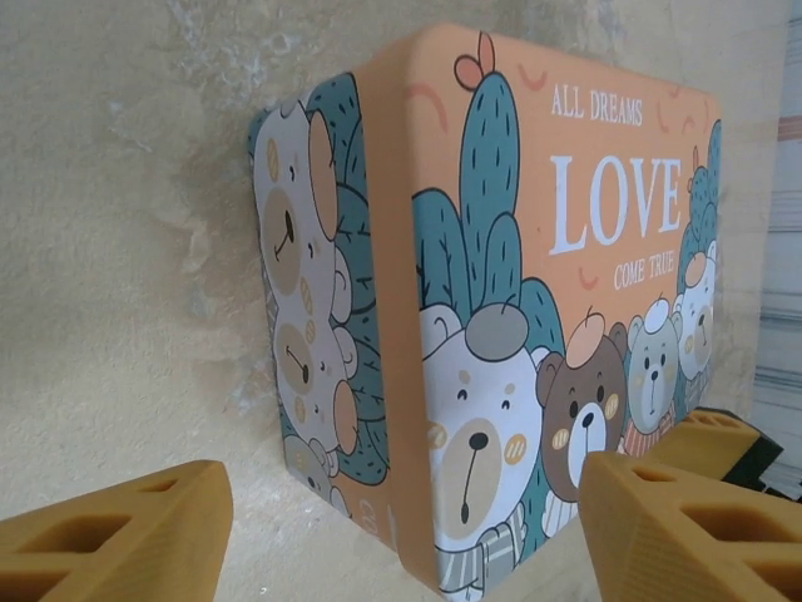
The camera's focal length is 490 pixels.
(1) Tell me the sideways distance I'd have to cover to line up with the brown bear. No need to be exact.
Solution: Right 53 mm.
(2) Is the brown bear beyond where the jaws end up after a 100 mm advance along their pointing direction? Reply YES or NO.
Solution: NO.
